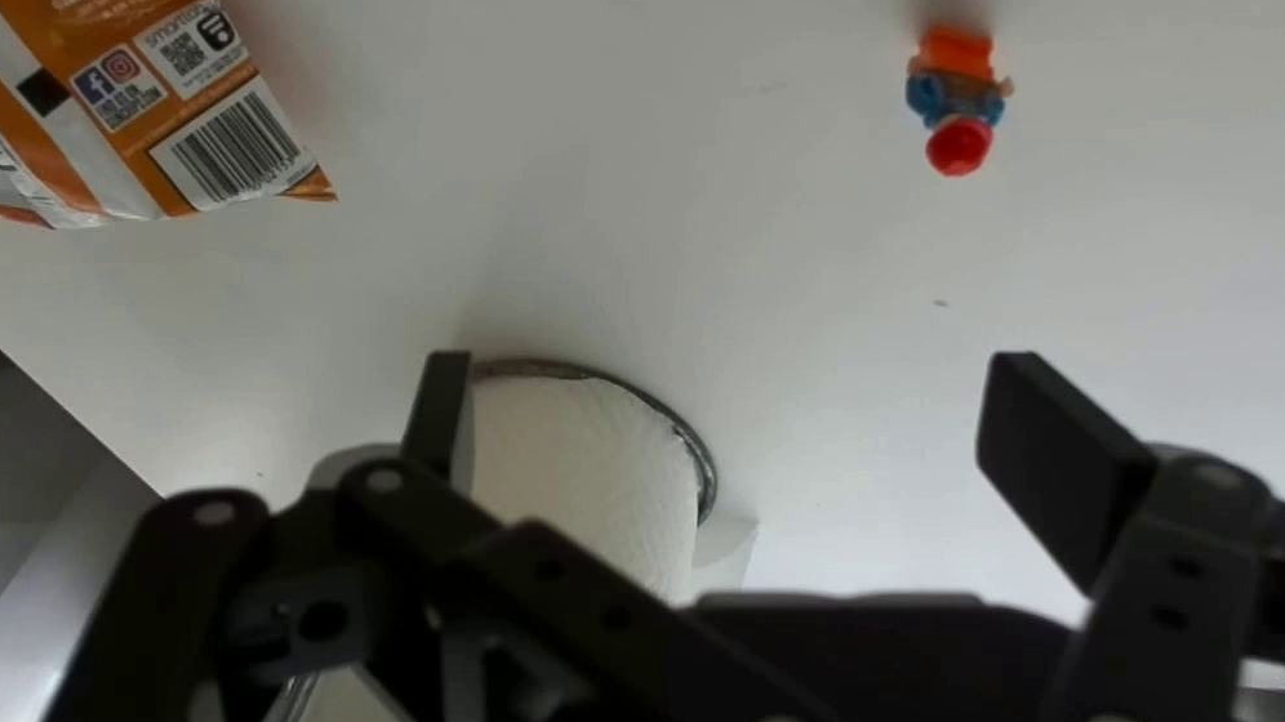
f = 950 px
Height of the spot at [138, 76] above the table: 1.4 inches.
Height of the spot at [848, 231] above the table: 0.0 inches.
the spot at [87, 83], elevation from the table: 1.7 inches.
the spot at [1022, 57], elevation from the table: 0.0 inches.
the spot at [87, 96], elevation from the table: 1.8 inches.
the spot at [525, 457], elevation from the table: 1.9 inches.
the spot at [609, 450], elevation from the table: 1.4 inches.
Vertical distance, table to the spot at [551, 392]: 0.7 inches.
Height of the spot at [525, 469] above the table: 2.1 inches.
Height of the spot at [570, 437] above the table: 1.4 inches.
